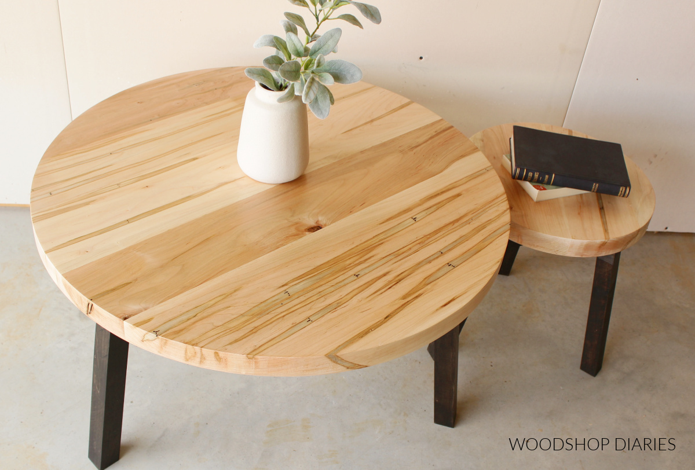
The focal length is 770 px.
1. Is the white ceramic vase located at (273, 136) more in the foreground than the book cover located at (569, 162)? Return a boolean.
True
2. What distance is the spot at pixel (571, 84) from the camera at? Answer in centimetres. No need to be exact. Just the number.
189
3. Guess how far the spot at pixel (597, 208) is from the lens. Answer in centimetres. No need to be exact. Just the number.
151
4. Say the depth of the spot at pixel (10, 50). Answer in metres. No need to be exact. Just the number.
1.73
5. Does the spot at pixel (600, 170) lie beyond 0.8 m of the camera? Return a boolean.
True
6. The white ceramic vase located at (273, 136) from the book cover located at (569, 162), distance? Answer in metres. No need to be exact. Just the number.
0.61
